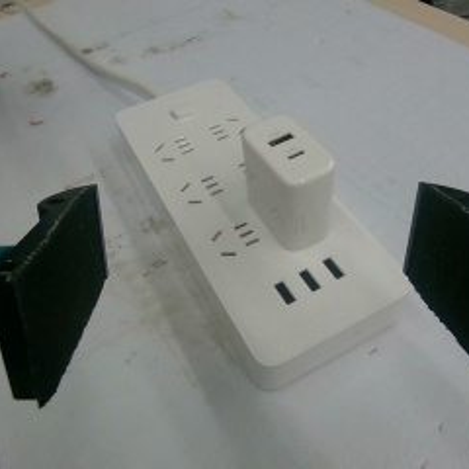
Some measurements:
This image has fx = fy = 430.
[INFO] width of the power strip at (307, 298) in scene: 7.9 cm.
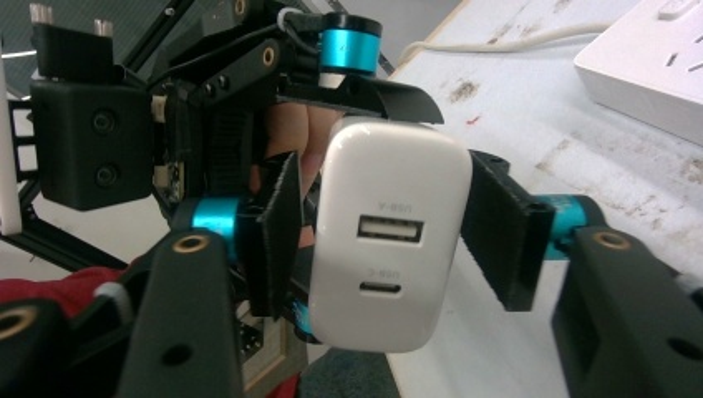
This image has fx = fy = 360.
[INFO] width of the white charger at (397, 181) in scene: 3.5 cm.
